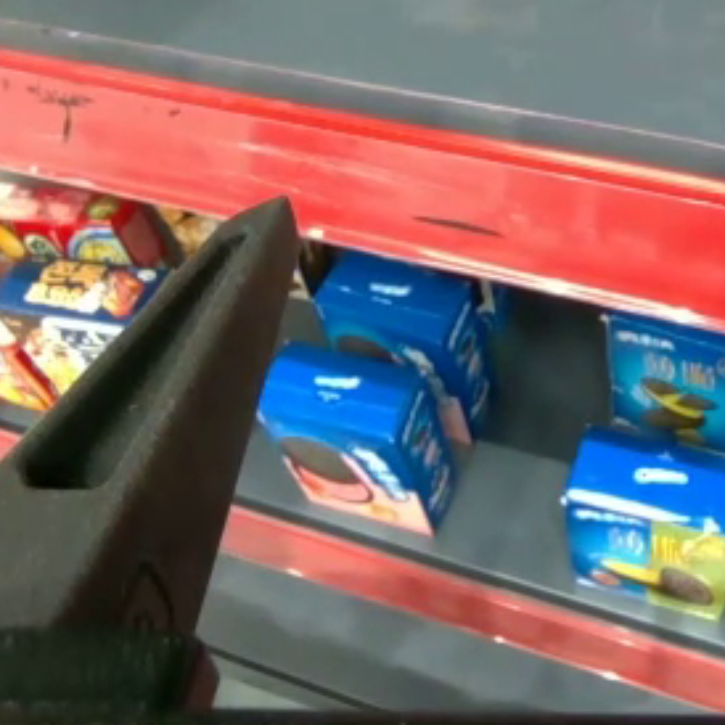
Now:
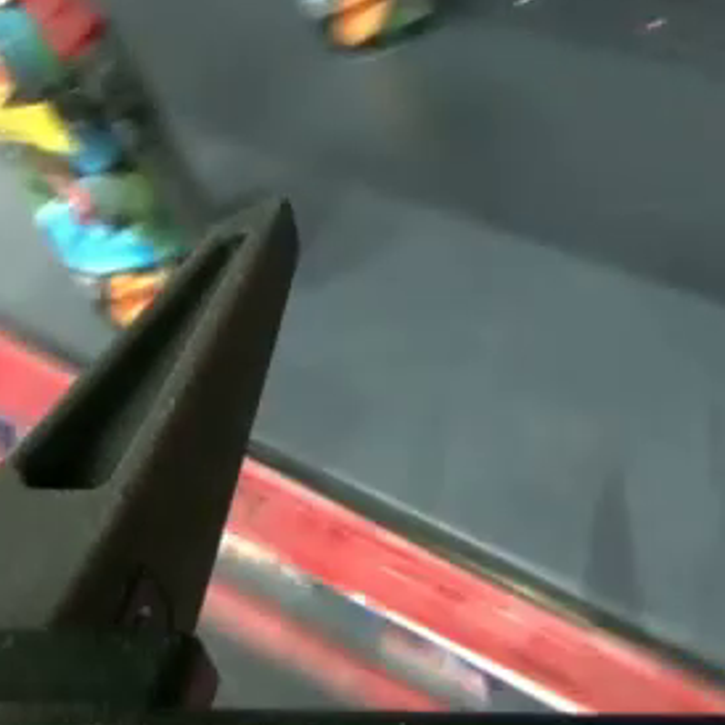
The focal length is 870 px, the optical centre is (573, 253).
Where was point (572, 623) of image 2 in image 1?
[471, 135]
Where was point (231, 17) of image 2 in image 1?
out of view
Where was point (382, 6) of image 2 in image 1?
out of view
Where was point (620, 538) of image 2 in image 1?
[521, 49]
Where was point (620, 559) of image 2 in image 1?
[523, 66]
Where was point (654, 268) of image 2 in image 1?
out of view
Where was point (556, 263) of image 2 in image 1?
out of view
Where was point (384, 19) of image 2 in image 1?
out of view
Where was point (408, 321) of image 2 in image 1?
out of view
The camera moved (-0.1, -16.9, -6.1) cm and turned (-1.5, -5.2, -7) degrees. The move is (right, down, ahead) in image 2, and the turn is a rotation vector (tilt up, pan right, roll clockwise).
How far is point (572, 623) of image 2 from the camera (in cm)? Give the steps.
Match in image 1: (471, 135)
Lens distortion: small
Corrected for the turn = (471, 135) rotated by (1.5, 5.2, 7) degrees = (566, 106)
Disparity in y = 106 - 623 = -517 px
Pixels from centre = 106 - 253 = -147 px
Depth = (focal length * move down - pixels from centre * move ahead) / disparity = (870 * (-16.9) - (-147) * (-6.1)) / (-517) = (-14703 - 896.7) / (-517) = -15599.7 / (-517) = 30.2 cm
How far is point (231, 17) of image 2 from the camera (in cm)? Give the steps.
Match in image 1: out of view, so can't triangulate
Depth: about 51.7 cm
